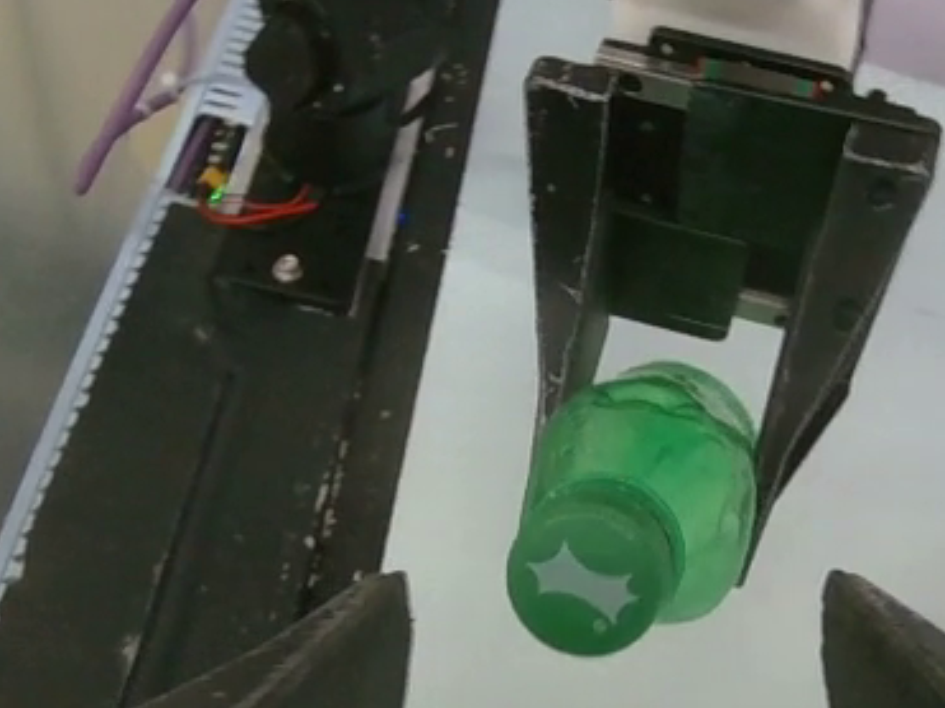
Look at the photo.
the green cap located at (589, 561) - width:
1.2 in.
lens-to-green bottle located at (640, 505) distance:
7.6 in.
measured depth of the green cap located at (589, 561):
7.2 in.
